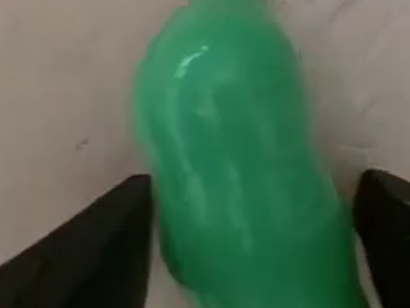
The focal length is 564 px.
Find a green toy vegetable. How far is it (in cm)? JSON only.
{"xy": [250, 216], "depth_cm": 8.9}
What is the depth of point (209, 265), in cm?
9.3
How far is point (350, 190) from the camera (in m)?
0.10
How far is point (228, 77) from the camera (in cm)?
9.0
